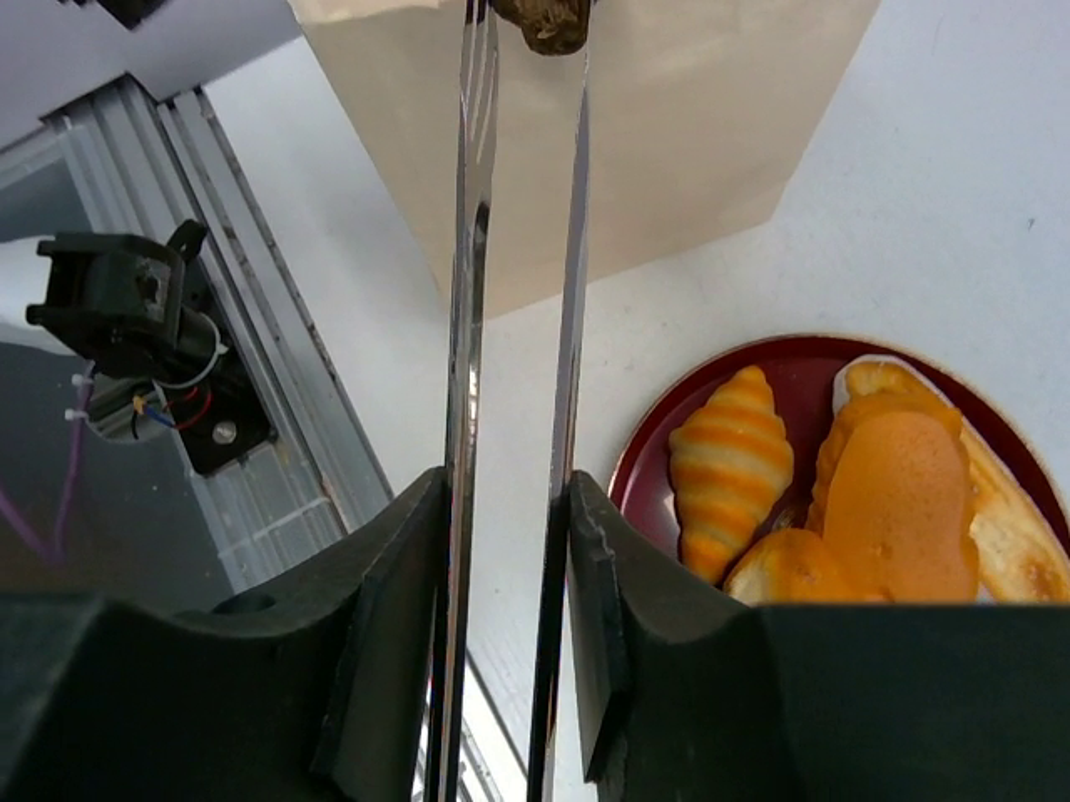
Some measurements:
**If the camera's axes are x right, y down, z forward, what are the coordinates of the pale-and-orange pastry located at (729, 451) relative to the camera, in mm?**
(127, 27, 427)

